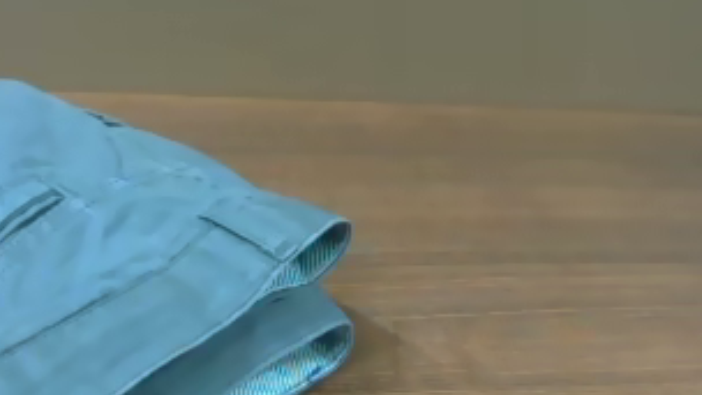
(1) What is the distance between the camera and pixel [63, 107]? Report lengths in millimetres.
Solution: 397mm
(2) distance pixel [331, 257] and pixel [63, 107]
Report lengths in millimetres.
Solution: 169mm
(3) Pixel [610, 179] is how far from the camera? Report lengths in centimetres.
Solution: 55.1cm
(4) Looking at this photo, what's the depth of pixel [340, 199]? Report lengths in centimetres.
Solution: 49.9cm
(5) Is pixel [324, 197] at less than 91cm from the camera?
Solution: yes
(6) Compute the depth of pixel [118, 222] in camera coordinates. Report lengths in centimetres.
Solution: 32.3cm
